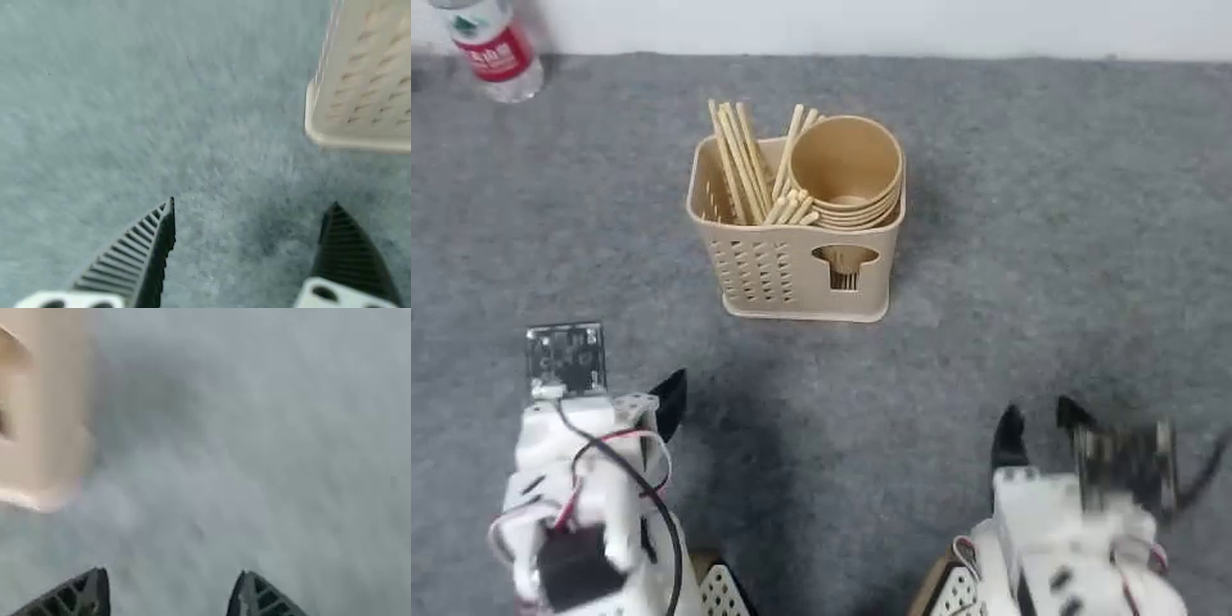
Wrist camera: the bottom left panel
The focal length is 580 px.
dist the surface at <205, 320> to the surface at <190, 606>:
9.1 inches
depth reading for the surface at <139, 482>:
13.3 inches
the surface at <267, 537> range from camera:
12.7 inches
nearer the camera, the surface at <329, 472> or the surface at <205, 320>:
the surface at <329, 472>
